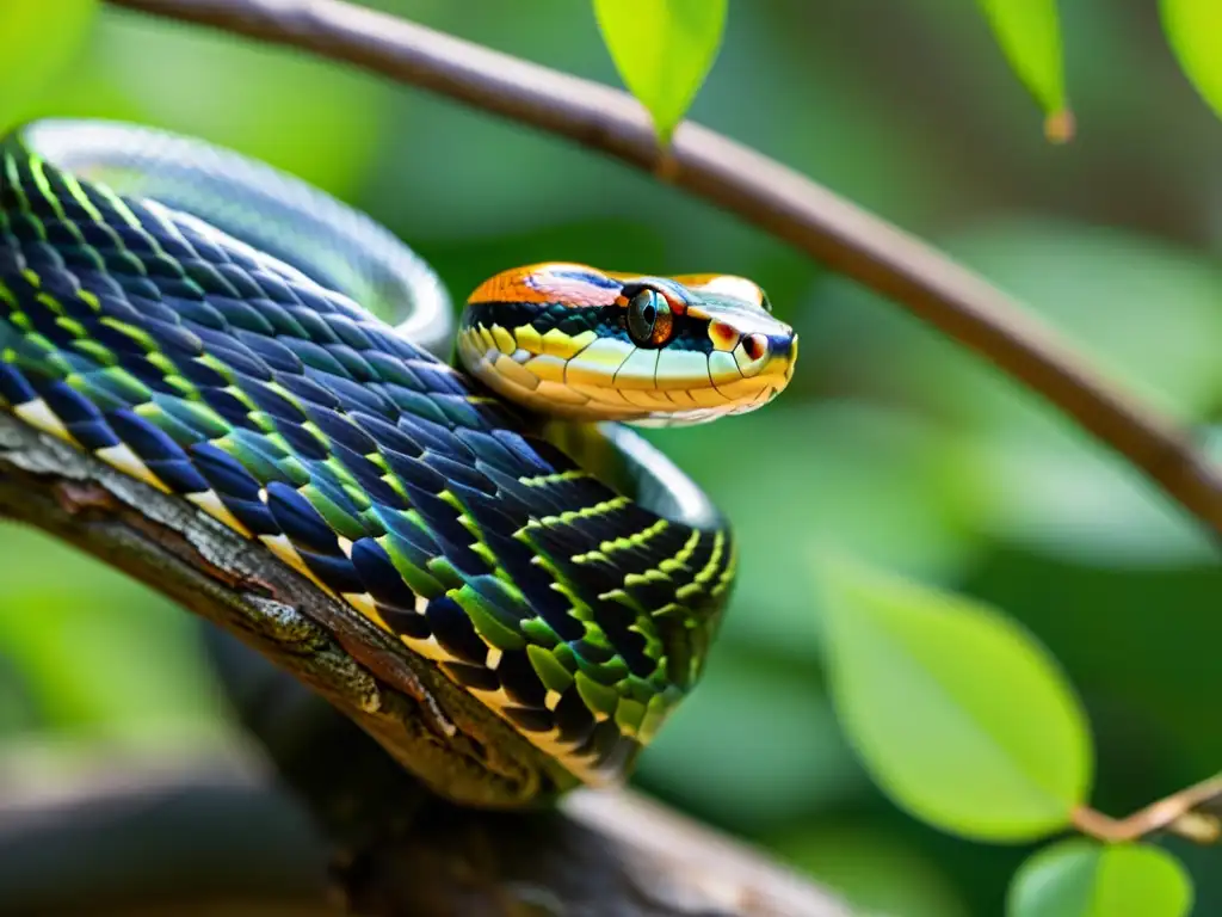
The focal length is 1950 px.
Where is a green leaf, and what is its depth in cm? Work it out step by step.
Position in the image: (955, 707)
Opposite edges: (818, 567), (1067, 822)
Apparent size = √((1067 − 818)² + (822 − 567)²) = 356 px
Actual size ≈ 2.9 cm
Distance from the camera = focal length × actual size / apparent size = 1950 × 2.9 / 356 = 15.9 cm
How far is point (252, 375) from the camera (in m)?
0.142
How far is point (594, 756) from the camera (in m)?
0.153
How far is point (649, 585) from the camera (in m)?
0.151
